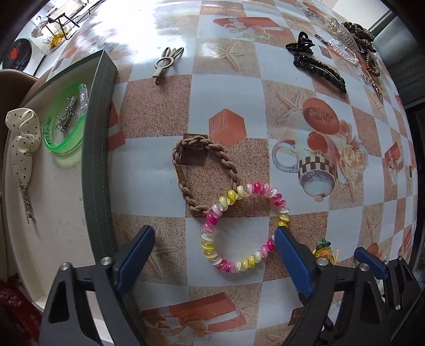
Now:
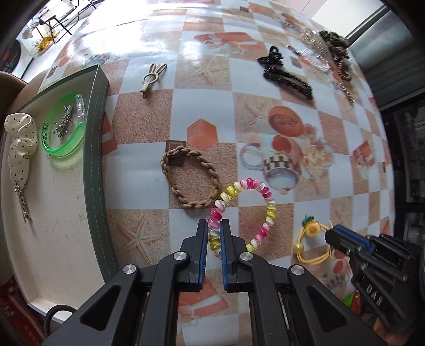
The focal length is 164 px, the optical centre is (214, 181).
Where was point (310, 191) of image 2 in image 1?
[345, 198]
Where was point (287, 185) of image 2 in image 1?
[322, 191]
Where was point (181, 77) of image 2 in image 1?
[201, 61]
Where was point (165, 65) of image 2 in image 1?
[182, 49]
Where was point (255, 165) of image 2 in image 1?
[289, 166]
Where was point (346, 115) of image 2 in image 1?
[377, 113]
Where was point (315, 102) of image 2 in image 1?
[348, 96]
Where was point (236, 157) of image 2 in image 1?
[267, 156]
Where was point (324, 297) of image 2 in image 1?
on the gripper
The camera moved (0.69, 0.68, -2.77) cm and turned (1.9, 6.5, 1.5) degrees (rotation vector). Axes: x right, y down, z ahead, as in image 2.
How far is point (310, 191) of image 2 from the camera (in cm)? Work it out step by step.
In image 1: (345, 198)
Lens distortion: too large to triangulate
Estimated depth ≈ 17.5 cm
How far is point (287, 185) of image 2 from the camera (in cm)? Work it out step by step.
In image 1: (322, 191)
Lens distortion: too large to triangulate
Estimated depth ≈ 16.9 cm
